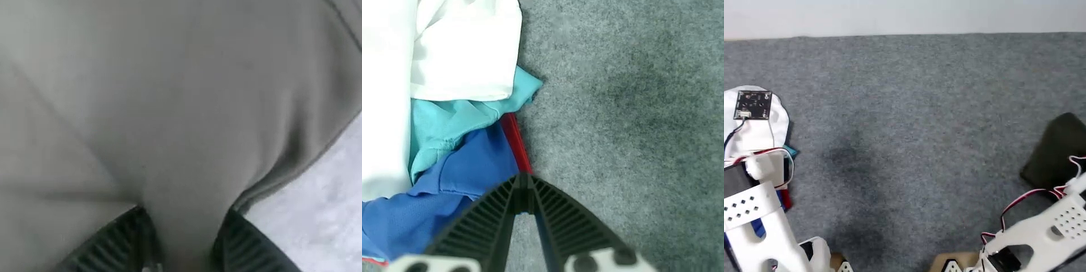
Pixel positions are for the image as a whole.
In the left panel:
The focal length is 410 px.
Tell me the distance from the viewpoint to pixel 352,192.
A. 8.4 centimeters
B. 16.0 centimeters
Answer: B.
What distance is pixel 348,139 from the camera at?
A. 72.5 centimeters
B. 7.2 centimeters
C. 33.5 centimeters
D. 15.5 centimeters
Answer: D.
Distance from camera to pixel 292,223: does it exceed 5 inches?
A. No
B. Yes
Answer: B.
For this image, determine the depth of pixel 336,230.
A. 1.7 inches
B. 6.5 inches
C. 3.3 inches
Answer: B.
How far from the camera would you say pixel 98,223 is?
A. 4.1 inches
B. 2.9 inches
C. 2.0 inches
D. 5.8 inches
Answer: D.
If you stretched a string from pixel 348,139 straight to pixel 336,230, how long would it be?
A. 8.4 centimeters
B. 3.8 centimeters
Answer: B.
